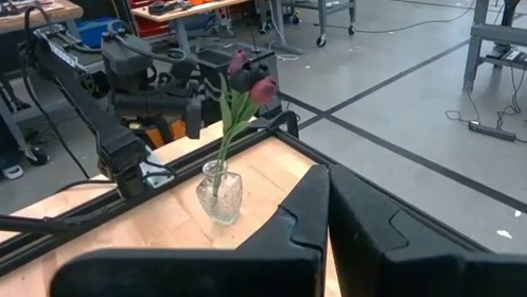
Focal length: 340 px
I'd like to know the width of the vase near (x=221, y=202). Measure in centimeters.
8.3 cm

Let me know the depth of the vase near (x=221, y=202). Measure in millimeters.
653 mm

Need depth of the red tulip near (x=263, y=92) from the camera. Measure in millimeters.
533 mm

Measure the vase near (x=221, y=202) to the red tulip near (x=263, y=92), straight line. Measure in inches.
9.9 in

